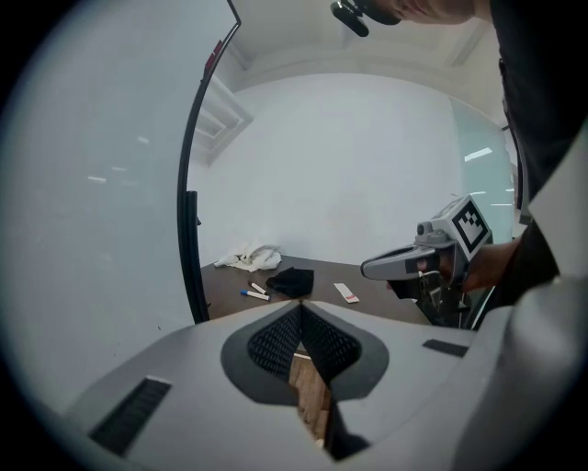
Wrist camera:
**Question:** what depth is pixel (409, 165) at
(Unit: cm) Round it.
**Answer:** 85 cm

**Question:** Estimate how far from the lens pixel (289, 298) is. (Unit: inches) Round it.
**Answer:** 22 in

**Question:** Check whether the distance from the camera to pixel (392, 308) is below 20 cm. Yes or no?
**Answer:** no

